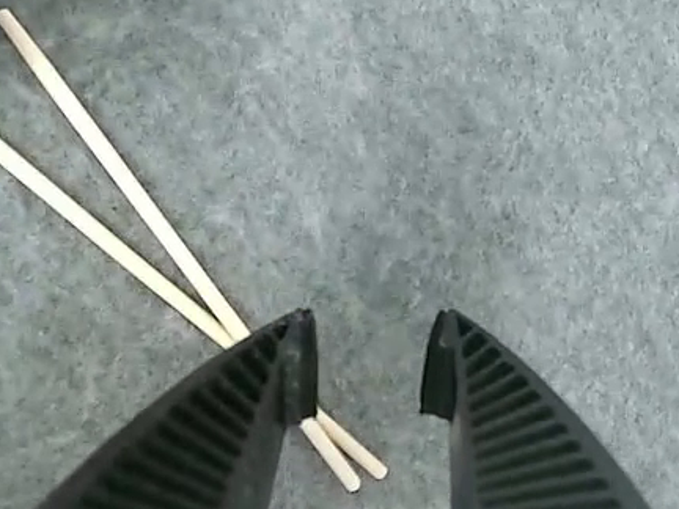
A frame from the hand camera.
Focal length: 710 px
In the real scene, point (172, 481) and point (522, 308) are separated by 22 centimetres, point to point.
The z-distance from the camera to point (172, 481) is 9 centimetres.
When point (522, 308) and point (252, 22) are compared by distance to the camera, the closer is point (252, 22).
